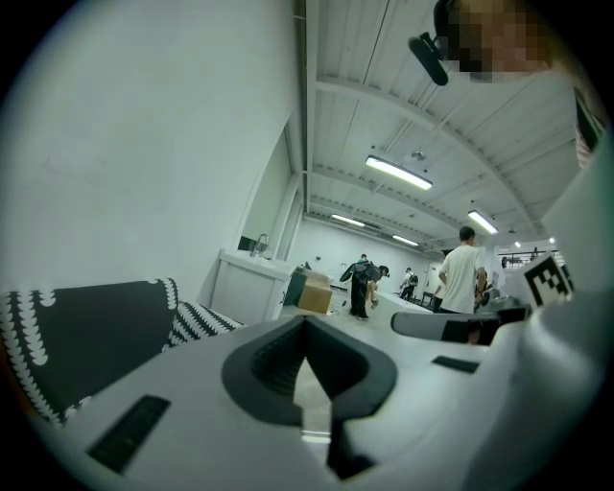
<question>Okay, the spot at pixel (360, 167) versus the spot at pixel (251, 188): which one's closer to the camera?</question>
<answer>the spot at pixel (251, 188)</answer>
<question>Pick the farther one: the spot at pixel (421, 140) or the spot at pixel (266, 293).</question>
<answer>the spot at pixel (421, 140)</answer>
<question>Which is the far one, the spot at pixel (242, 203) or the spot at pixel (330, 168)?</question>
<answer>the spot at pixel (330, 168)</answer>
<question>Need depth of the spot at pixel (259, 267) from the camera. No need to be exact.</question>
<answer>890 millimetres</answer>
<question>How far apart are the spot at pixel (421, 140) and the spot at pixel (330, 168) in real space, point to point? No need to be exact.</question>
<answer>1840 millimetres</answer>
